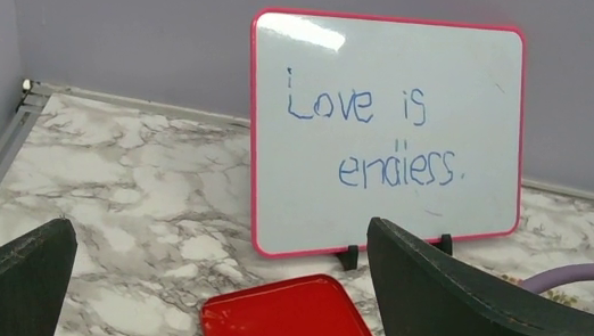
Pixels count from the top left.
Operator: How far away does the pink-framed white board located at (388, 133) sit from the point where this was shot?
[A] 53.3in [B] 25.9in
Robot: [B]
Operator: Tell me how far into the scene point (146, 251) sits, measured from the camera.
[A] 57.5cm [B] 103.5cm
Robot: [A]
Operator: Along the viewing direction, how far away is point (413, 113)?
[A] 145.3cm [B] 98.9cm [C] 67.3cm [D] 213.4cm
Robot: [C]
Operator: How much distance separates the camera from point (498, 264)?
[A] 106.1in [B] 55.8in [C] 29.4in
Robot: [C]
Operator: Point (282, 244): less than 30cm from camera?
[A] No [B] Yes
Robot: [A]
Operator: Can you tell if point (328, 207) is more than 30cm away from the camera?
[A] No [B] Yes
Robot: [B]
